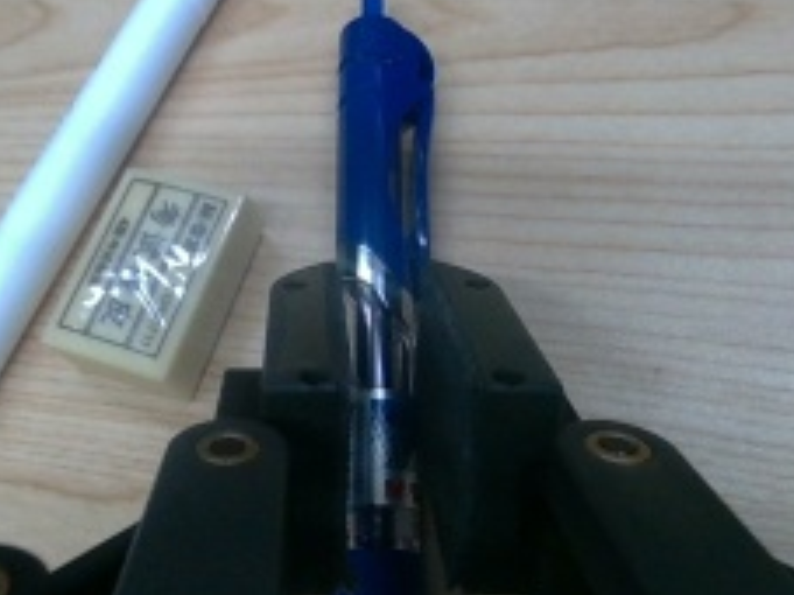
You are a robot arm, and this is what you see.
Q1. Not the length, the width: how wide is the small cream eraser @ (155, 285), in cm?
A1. 2.5 cm

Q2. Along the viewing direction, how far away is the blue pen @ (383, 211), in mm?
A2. 97 mm

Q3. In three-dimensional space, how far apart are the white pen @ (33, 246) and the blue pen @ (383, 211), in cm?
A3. 6.2 cm

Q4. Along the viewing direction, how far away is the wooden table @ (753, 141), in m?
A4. 0.118 m

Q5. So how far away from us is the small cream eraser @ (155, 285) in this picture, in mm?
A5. 114 mm

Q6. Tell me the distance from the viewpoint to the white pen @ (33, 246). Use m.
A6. 0.125 m

